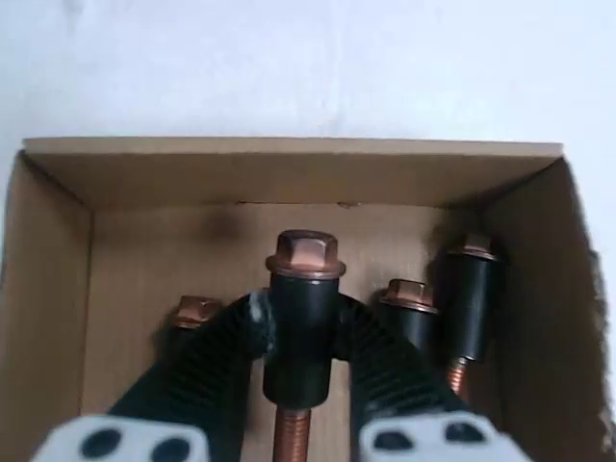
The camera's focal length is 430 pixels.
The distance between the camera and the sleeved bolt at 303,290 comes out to 11.1 centimeters.
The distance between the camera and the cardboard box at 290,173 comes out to 13.3 centimeters.
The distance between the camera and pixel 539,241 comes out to 14.3 centimeters.
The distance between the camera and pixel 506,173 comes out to 14.0 centimeters.
